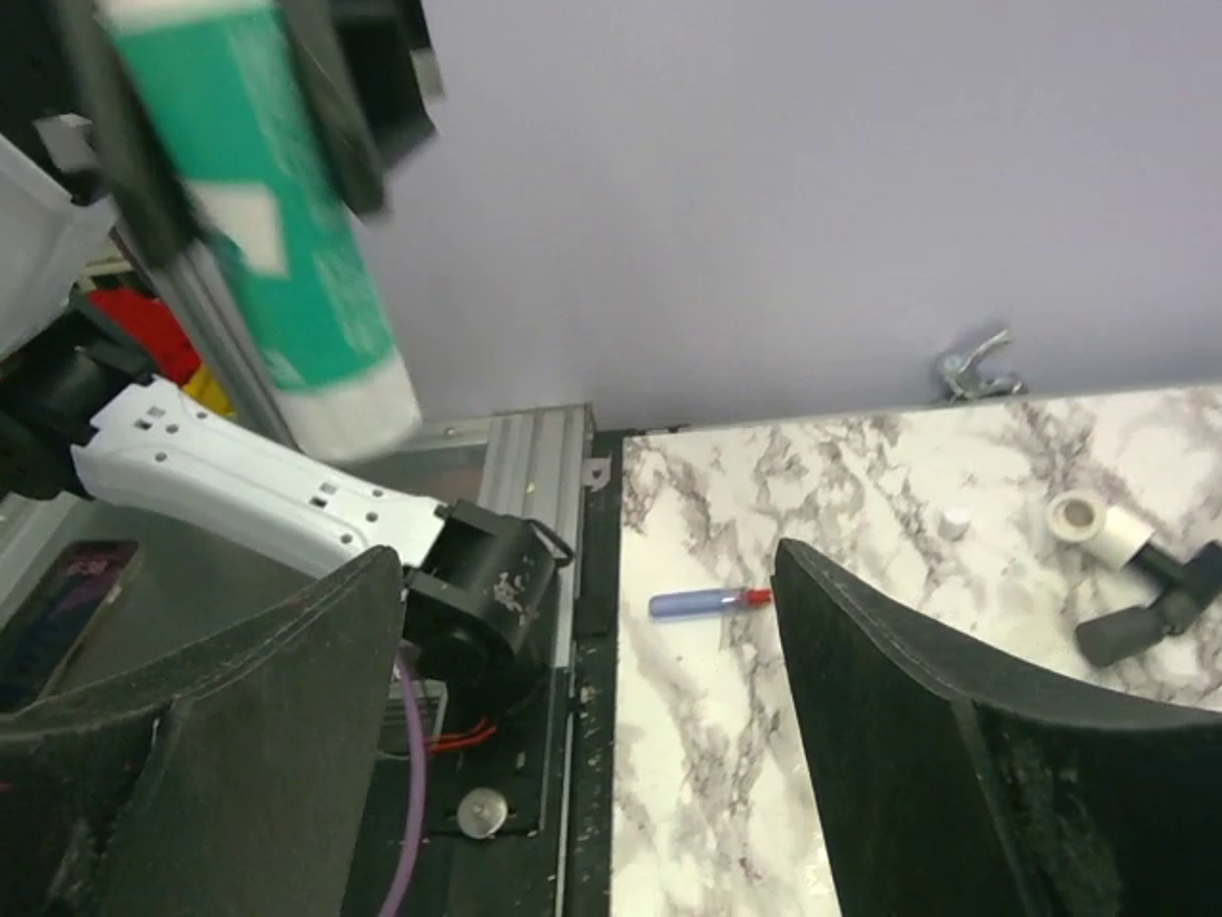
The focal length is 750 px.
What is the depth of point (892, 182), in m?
0.558
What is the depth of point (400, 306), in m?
0.643
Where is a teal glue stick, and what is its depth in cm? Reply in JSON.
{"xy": [210, 65], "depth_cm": 8.2}
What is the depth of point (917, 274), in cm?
61.1
